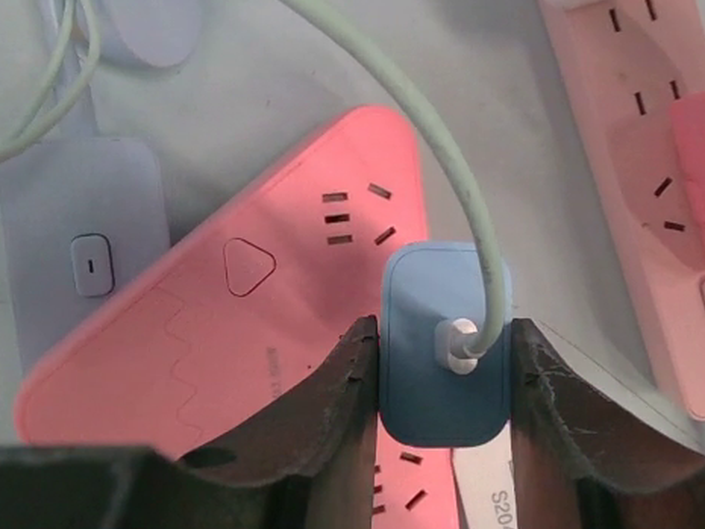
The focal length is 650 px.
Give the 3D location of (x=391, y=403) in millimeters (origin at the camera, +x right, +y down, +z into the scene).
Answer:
(8, 28, 133)

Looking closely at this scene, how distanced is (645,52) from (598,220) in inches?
2.43

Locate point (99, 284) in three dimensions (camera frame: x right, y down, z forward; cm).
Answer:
(-7.3, 0.6, 20.6)

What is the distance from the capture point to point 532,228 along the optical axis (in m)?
0.231

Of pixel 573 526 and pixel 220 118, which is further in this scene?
pixel 220 118

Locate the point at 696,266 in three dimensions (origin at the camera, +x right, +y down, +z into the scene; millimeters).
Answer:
(114, 1, 201)

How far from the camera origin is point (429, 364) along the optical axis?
13.2 centimetres

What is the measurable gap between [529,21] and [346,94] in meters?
0.071

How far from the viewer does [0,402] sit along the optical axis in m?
0.244

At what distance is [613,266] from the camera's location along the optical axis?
0.755 feet

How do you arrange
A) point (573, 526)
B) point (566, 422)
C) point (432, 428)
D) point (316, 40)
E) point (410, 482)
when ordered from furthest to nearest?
1. point (316, 40)
2. point (410, 482)
3. point (432, 428)
4. point (566, 422)
5. point (573, 526)

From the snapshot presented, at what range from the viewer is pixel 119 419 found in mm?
184

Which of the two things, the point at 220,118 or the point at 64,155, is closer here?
the point at 64,155

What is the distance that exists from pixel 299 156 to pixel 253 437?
0.121 metres

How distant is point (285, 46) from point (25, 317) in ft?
0.385

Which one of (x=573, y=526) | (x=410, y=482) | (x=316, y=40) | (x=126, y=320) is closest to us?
(x=573, y=526)

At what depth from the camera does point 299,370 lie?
19.7cm

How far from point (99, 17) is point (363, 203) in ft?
0.321

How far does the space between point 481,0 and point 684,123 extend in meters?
0.087

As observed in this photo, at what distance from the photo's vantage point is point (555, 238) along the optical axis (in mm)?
230

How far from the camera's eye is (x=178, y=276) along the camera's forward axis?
187mm

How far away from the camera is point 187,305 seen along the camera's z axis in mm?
188

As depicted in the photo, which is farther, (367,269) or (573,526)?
(367,269)
